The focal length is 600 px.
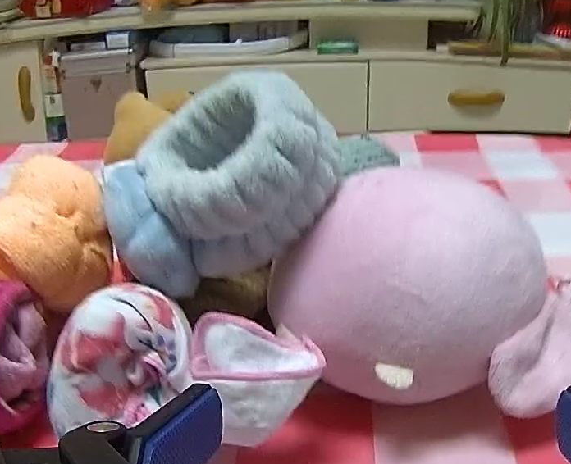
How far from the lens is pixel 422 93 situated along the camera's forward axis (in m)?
1.19

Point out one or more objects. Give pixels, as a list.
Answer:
- floral cloth roll (119, 355)
- blue-grey fluffy headband (238, 185)
- pink plush toy (418, 284)

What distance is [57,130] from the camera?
123.1cm

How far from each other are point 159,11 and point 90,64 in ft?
0.56

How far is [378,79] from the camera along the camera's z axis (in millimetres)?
1179

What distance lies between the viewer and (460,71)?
1.17m

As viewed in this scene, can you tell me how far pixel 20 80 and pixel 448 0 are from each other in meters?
0.91

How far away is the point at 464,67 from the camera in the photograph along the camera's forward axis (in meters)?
1.17

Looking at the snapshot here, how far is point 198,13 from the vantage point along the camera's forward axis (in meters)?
1.16

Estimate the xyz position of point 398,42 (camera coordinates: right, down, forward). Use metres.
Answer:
(0.215, -0.378, 1.171)

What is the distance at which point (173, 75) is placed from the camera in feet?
3.86

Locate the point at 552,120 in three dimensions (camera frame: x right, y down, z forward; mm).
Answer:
(560, -243, 1210)

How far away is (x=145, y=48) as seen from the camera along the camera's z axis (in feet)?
3.90
